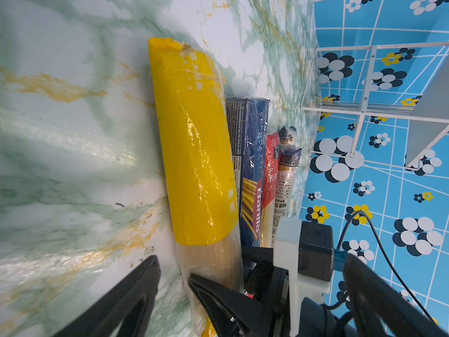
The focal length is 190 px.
**Question:** Determine whether the yellow pack is wider than 10 cm.
**Answer:** no

**Question:** Quick question, how long is the yellow pack?
**Answer:** about 15.1 cm

